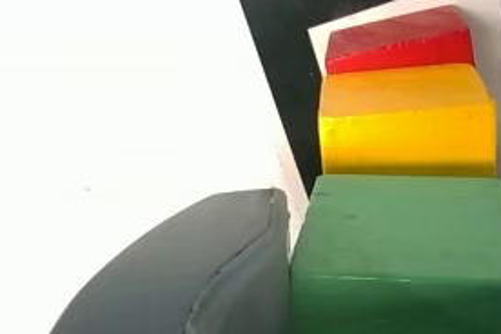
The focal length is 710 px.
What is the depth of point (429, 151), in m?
0.157
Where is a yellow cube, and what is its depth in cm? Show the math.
Pixel: (400, 120)
Opposite edges: (320, 119), (494, 119)
Size in pixels = 494 - 320 = 174 px
Real size ≈ 3.8 cm
Depth = focal length × real size / size in pixels = 710 × 3.8 / 174 = 15.5 cm
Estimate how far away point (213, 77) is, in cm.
24.0
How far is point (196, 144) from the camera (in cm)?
25.2
